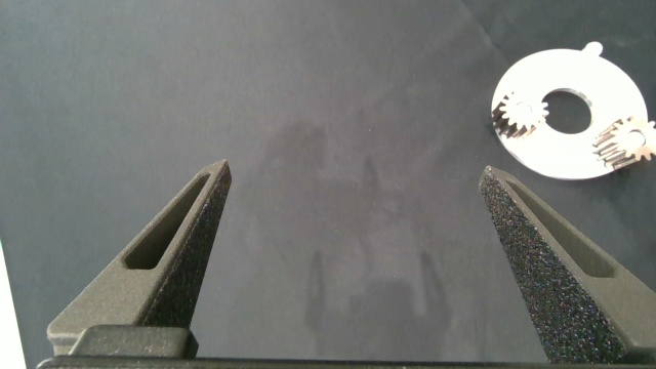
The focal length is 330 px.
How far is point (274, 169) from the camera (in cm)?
35.2
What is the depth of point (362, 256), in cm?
32.2
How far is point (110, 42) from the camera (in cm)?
41.7
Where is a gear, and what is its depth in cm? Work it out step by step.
Pixel: (518, 114)
Edges: (495, 109), (540, 124)
Size in pixels = sqrt((540 - 495)^2 + (124 - 109)^2) = 47 px
Physical size ≈ 4.1 cm
Distance from the camera = focal length * physical size / size in pixels = 330 * 4.1 / 47 = 28.8 cm
